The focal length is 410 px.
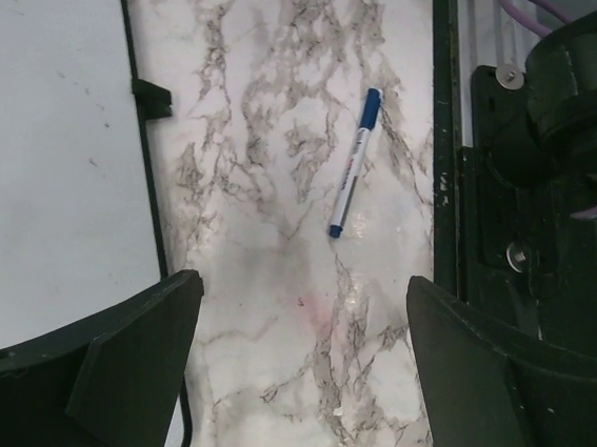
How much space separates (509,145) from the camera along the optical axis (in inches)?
13.14

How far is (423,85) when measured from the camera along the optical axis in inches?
15.32

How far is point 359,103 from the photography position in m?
0.37

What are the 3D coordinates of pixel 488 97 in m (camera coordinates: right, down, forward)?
(0.181, -0.121, 0.388)

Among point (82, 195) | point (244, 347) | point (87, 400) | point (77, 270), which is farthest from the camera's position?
point (244, 347)

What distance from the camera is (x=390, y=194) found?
35.0 cm

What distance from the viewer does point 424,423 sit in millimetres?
296

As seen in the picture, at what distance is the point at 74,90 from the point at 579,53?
32.5 centimetres

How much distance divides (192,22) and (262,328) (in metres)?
0.28

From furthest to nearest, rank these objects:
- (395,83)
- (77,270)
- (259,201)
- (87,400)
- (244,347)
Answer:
(395,83) → (259,201) → (244,347) → (77,270) → (87,400)

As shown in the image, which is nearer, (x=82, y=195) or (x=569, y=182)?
(x=82, y=195)

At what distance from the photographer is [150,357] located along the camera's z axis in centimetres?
11.0

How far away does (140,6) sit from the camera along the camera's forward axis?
1.225ft

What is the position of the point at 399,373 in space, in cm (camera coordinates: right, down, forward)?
(7.7, 11.4, 30.5)

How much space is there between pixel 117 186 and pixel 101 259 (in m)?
0.05

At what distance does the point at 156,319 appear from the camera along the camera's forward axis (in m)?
0.11

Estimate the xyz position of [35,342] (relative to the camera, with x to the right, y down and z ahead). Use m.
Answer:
(-0.055, 0.025, 0.088)

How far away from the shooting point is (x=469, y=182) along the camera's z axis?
1.192 ft

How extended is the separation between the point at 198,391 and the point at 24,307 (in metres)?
0.12

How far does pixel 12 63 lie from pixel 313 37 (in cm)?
24.0

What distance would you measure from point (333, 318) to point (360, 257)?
5.4 centimetres

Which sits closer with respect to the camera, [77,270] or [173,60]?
[77,270]
